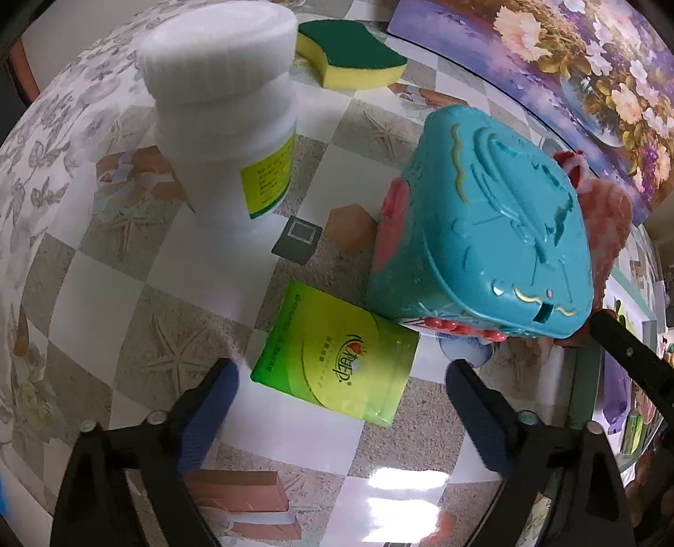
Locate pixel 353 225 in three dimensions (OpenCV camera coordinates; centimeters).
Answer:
(0.9, -2.7, 15.1)

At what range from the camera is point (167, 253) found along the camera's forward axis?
12.6cm

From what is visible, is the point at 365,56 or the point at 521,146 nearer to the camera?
the point at 521,146

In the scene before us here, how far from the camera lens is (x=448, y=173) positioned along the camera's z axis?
0.07 m

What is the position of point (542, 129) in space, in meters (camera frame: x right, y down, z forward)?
(0.273, -0.198, 0.248)

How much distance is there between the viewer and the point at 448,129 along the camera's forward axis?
0.07 meters

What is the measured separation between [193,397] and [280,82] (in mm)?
107

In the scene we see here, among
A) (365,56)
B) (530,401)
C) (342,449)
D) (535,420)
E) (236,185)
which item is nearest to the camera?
(535,420)

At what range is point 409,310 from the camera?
0.10 meters

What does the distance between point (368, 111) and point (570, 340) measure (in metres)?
0.24

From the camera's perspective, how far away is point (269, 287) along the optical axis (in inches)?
5.22

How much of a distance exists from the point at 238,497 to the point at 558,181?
0.671 ft

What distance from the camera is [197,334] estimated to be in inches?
4.68

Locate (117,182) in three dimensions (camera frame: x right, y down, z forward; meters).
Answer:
(-0.146, -0.063, 0.129)

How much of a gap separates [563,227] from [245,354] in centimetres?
14.3

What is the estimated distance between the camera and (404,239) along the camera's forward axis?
3.22 inches

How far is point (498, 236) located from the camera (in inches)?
2.43

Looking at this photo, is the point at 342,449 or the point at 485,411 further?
the point at 342,449

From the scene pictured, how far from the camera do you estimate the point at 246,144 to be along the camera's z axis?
8.0 cm

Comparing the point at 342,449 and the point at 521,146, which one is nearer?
the point at 521,146

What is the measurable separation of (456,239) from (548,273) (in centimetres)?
3.5

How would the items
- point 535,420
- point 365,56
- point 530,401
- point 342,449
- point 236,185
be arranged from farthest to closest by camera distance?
point 365,56 > point 530,401 > point 342,449 > point 236,185 > point 535,420

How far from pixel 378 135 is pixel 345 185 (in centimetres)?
5.6
